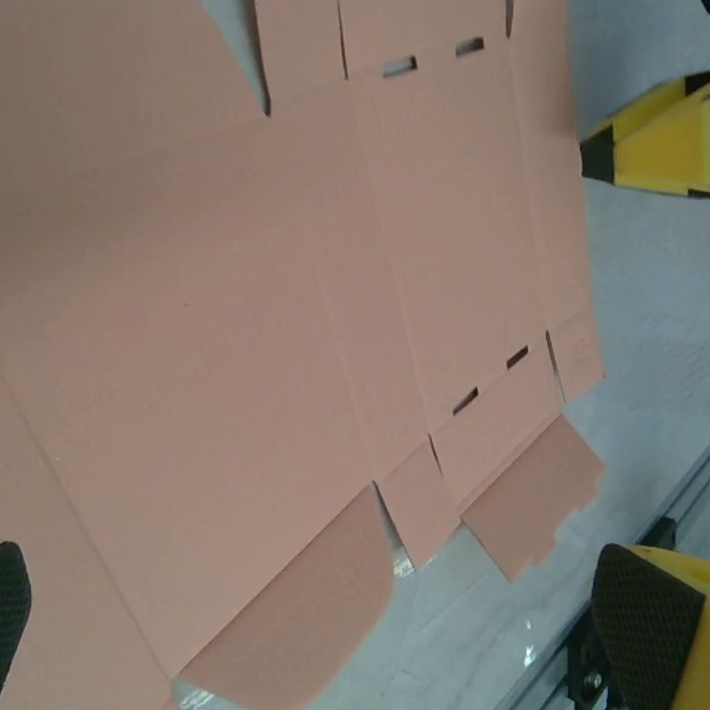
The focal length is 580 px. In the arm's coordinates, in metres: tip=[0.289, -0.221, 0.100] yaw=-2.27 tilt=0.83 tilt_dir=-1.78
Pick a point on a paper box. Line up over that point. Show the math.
Paper box: pixel (187, 318)
Spot straight below the gripper: (89, 469)
Gap right in the picture ≈ 0.030 m
Gap up in the picture ≈ 0.038 m
Picture right, in the arm's axes = (cos(yaw), sin(yaw)) = (cos(-2.27), sin(-2.27)) = (-0.644, -0.765)
Picture up, in the arm's axes = (-sin(yaw), cos(yaw)) = (0.765, -0.644)
Move = gap right * picture right + gap up * picture up = 0.030 * (-0.644, -0.765) + 0.038 * (0.765, -0.644) = (0.010, -0.047) m
Target = tip + move = (0.289, -0.221) + (0.010, -0.047) = (0.299, -0.268) m
Distance to move = sqrt(0.010^2 + (-0.047)^2) = 0.048 m
Lined up before the move (within 0.02 m)? 0.048 >= 0.02, so no
